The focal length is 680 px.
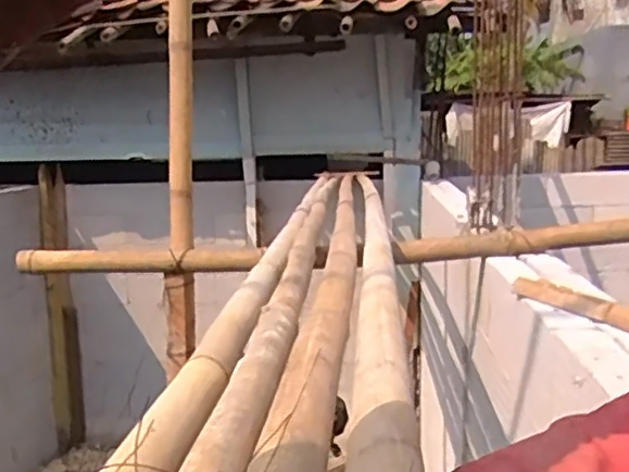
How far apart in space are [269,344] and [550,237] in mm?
1164

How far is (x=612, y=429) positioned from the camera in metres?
0.537

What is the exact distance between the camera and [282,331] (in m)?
0.832

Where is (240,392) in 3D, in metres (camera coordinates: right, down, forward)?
(-0.070, 0.147, 0.640)

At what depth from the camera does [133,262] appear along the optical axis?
177.0cm

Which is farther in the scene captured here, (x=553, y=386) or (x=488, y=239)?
(x=488, y=239)

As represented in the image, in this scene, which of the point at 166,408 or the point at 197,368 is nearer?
the point at 166,408

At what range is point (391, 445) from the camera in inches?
19.27

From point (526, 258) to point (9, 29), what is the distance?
1563 mm

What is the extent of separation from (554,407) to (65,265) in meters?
1.285

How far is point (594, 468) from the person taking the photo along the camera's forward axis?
1.701ft

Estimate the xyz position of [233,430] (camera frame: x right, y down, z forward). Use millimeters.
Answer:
(-68, 161, 562)

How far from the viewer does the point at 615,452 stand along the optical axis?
1.689 feet

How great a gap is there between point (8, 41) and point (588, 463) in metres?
0.491

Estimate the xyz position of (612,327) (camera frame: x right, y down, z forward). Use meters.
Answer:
(0.470, 0.145, 1.069)

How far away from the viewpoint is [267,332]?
2.688 feet

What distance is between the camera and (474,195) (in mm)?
2103

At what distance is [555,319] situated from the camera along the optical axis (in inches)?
43.43

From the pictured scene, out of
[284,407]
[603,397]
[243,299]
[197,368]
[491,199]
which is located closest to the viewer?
[284,407]

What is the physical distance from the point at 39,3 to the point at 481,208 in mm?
1916

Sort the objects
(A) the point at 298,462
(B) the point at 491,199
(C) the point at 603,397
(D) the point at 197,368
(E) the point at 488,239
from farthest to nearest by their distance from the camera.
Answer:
(B) the point at 491,199 > (E) the point at 488,239 > (C) the point at 603,397 > (D) the point at 197,368 > (A) the point at 298,462

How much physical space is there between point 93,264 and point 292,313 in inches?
39.76

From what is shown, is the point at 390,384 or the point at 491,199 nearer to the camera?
the point at 390,384
